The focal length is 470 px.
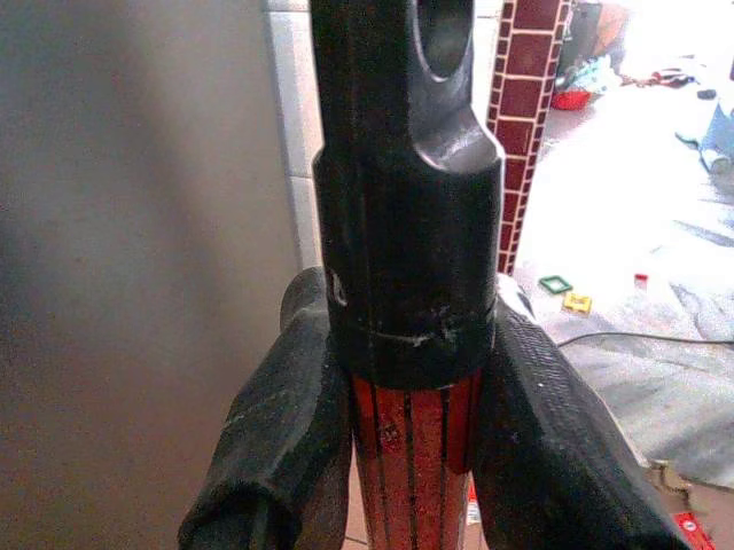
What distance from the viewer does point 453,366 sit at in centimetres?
6.3

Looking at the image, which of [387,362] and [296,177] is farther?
[296,177]

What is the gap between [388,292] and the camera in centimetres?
5.7

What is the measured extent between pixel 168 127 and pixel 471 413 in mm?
438

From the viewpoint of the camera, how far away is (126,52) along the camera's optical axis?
1.214 ft

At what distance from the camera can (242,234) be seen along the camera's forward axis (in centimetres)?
58.5

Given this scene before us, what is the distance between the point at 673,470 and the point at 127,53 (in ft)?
3.474

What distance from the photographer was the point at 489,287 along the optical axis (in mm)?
61

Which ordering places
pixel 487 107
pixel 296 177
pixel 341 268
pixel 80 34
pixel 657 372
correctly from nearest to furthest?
pixel 341 268
pixel 80 34
pixel 487 107
pixel 296 177
pixel 657 372

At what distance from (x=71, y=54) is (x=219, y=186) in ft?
0.691

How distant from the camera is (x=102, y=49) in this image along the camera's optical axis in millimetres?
347

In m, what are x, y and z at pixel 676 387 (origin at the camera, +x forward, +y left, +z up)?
(1.031, -0.675, -0.260)

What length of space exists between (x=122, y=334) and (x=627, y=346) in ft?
3.700

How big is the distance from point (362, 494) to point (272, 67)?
686mm

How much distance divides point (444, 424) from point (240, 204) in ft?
1.774

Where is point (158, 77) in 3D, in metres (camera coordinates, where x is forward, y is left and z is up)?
(0.408, 0.185, 0.169)

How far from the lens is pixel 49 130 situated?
31.6cm

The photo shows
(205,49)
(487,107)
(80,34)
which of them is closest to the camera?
(80,34)

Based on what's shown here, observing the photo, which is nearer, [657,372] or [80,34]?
[80,34]

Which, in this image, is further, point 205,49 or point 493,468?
point 205,49

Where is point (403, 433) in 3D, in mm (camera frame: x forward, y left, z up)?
(70, -5, -24)

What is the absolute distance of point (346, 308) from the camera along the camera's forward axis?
60 millimetres

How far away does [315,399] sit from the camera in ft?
0.199
